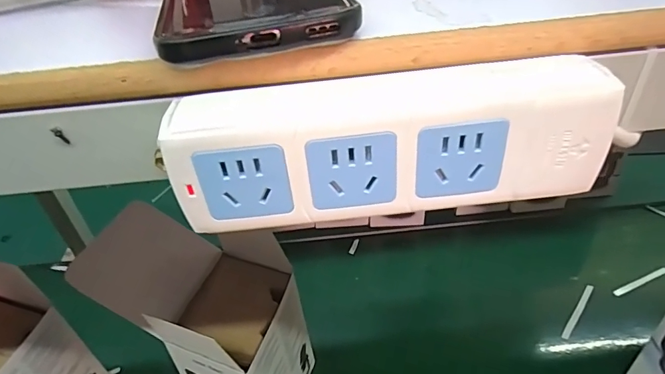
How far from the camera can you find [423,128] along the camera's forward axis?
159mm

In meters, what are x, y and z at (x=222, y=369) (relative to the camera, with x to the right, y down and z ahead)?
(-0.125, 0.208, 0.505)

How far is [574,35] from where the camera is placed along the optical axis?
17.3cm

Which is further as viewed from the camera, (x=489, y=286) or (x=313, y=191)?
(x=489, y=286)

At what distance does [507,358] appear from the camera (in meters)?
0.724

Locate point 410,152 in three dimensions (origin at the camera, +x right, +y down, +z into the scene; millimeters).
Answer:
(29, -13, 166)

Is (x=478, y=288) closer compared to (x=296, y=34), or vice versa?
(x=296, y=34)

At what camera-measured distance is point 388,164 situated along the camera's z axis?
6.66 inches

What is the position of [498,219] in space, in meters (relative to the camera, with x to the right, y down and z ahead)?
(0.367, 0.072, 0.980)

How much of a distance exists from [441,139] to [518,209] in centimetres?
87.5

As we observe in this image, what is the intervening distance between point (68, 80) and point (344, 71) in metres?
0.107

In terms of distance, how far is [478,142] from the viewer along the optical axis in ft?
0.544

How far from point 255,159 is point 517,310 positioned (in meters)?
1.008

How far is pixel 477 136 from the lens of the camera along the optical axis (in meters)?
0.164

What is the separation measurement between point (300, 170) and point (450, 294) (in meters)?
0.908

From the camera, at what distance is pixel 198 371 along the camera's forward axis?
52.8 cm

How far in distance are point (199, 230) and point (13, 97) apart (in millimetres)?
88

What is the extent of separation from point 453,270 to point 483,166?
34.96 inches

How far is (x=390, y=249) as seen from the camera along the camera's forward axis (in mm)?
981

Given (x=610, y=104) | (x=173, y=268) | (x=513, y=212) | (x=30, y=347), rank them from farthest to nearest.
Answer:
(x=513, y=212)
(x=173, y=268)
(x=30, y=347)
(x=610, y=104)

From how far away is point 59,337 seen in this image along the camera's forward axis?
589mm

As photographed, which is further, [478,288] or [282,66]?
[478,288]

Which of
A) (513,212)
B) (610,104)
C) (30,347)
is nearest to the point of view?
(610,104)
